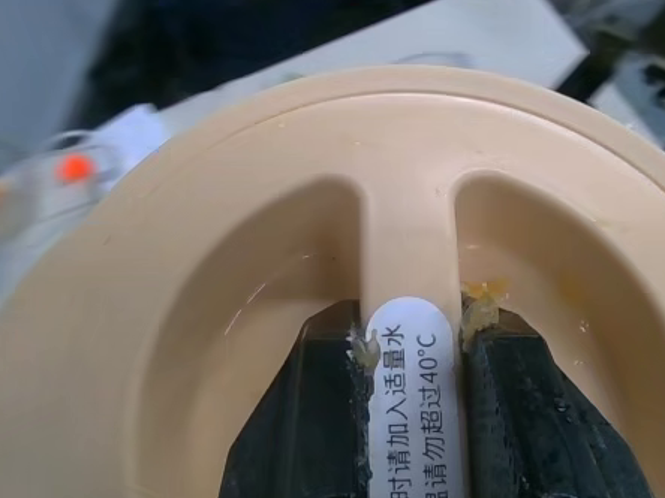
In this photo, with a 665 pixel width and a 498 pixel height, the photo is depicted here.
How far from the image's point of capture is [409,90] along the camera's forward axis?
0.385ft

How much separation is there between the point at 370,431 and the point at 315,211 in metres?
0.04

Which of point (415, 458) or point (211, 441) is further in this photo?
point (211, 441)

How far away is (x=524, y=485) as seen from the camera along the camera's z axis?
0.06 m

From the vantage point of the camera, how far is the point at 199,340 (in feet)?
0.34

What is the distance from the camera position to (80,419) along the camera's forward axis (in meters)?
0.09

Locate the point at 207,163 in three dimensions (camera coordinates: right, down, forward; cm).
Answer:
(-2.3, -1.6, 10.9)

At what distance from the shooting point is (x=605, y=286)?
104 millimetres

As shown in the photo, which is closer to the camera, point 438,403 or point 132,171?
point 438,403

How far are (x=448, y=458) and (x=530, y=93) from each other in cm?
7.5

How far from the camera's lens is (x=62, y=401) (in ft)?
0.29

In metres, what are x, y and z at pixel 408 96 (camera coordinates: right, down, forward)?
(0.015, -0.030, 0.116)

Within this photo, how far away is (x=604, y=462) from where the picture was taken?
6.1 cm

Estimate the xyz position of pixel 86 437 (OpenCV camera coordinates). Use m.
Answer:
(-0.037, 0.028, 0.087)

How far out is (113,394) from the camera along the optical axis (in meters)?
0.09

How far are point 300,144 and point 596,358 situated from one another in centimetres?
6.8

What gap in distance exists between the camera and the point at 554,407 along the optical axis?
6.5 centimetres

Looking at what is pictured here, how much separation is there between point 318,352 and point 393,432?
16 mm

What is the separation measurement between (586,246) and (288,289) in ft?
0.18

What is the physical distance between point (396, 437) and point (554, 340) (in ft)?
0.15
